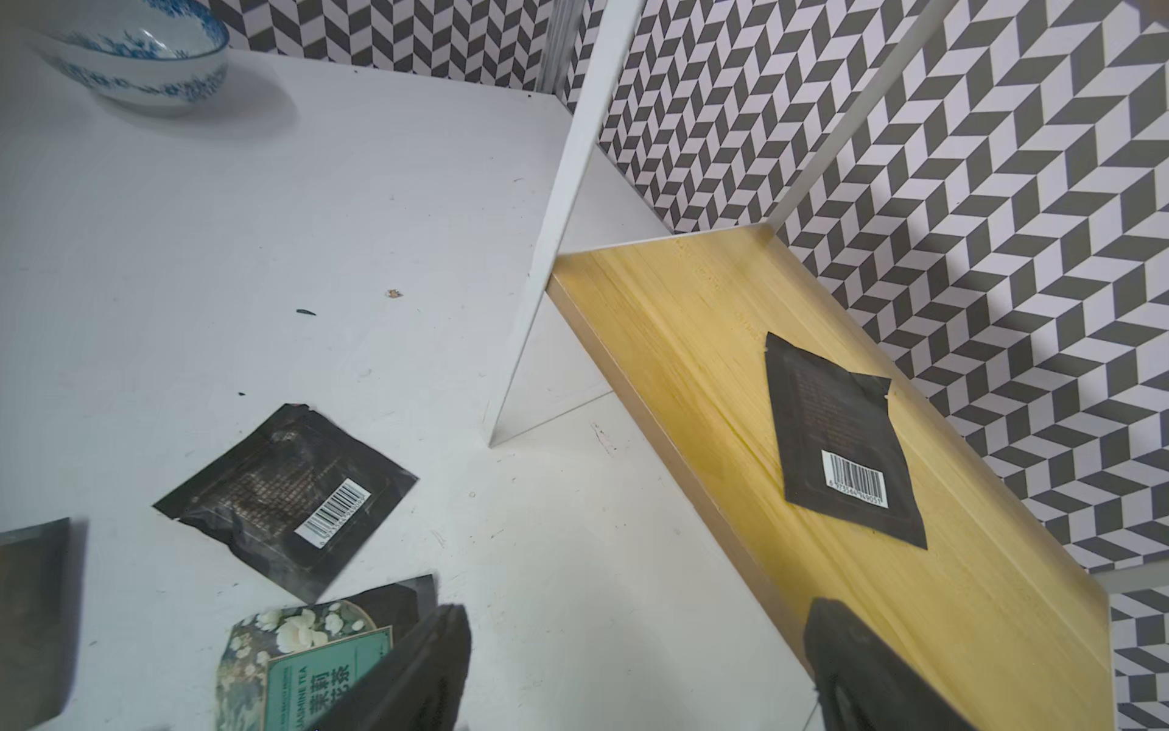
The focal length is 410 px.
Report the point-to-point distance between the barcode sachet seen at (338, 508) and the white leg seen at (606, 67). In cm, please.
Best guess: 25.6 cm.

Camera-wise, the white leg or the thin black sachet seen at (298, 493), which is closer?
Closer: the white leg

How broad is the thin black sachet seen at (298, 493)? In cm, please.
That'd be about 9.2 cm.

Camera distance of the barcode sachet seen at (338, 508)? In cm, please.
Around 24.2 cm.

